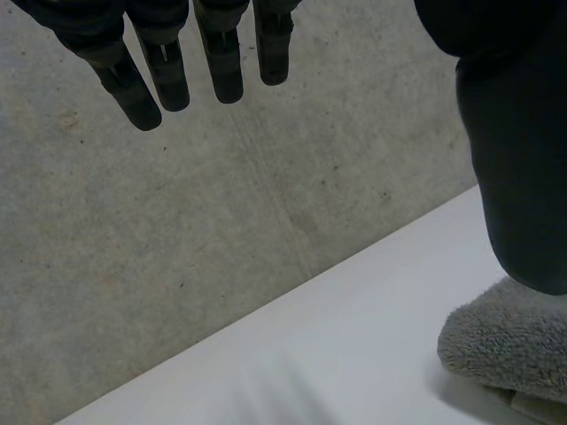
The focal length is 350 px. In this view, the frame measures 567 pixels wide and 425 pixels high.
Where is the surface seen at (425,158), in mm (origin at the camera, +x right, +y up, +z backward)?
(296, 120, -725)

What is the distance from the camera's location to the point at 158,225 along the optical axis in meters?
0.568

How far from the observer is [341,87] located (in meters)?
0.667

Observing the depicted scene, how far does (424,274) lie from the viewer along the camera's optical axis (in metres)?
0.468

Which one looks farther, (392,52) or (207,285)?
(392,52)

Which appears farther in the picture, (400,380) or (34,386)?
(34,386)

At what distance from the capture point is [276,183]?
62.9 cm

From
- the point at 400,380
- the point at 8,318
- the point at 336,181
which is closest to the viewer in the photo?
the point at 400,380

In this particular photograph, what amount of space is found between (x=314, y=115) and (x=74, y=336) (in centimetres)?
54.6

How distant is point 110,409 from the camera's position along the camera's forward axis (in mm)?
483

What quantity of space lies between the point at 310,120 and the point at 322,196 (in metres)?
0.142

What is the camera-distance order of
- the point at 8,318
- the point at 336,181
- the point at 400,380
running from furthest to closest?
the point at 336,181, the point at 8,318, the point at 400,380

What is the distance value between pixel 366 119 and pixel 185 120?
1.128 feet

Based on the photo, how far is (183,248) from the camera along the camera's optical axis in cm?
58.0

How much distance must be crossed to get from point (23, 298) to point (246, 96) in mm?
475

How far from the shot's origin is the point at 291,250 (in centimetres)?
63.7

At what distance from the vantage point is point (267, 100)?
624mm

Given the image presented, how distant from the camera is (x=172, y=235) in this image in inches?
22.63

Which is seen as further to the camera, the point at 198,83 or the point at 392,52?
the point at 392,52

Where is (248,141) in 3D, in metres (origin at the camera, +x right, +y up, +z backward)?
(-0.063, 0.131, -0.613)

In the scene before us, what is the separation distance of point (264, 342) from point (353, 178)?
35.6 centimetres

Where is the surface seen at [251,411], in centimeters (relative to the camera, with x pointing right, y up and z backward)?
(-3.3, -19.2, -33.8)

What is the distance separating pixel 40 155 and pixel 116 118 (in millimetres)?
123
